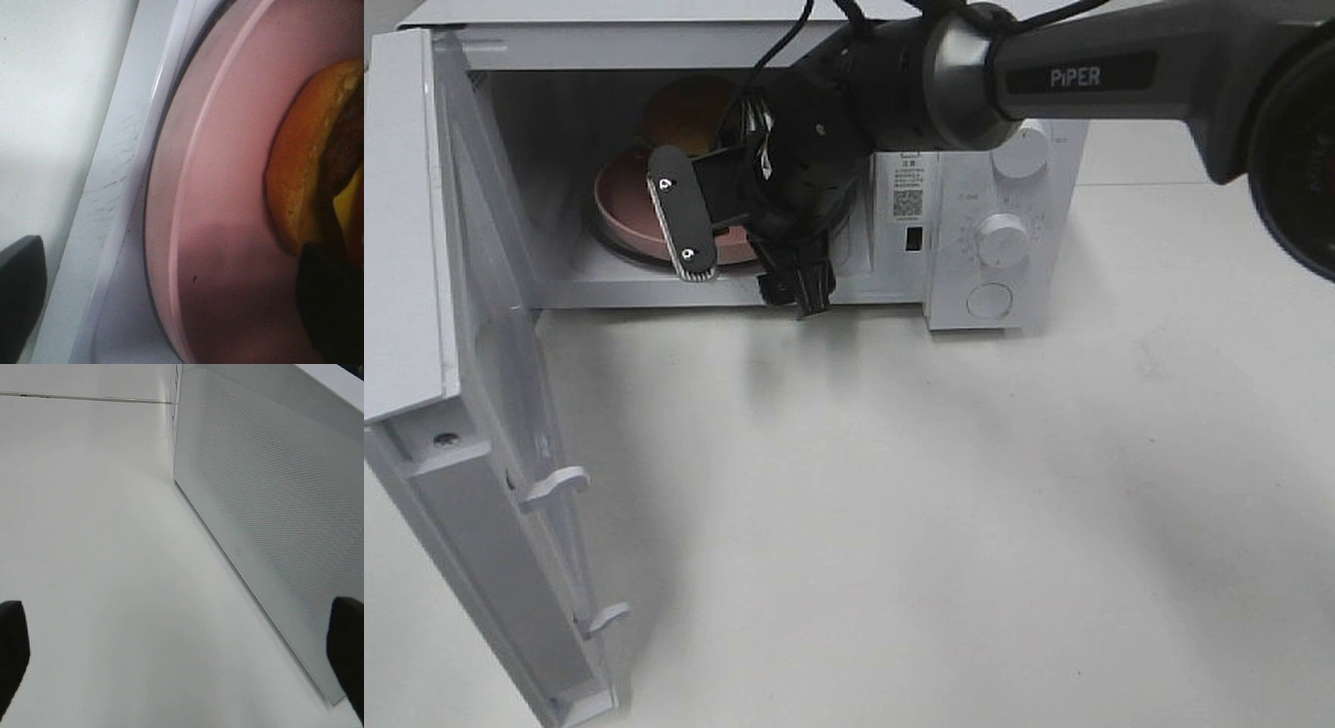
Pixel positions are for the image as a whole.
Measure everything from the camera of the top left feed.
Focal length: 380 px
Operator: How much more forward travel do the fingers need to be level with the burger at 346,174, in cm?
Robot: 5.9 centimeters.
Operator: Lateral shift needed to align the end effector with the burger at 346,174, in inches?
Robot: Right by 3.1 inches.
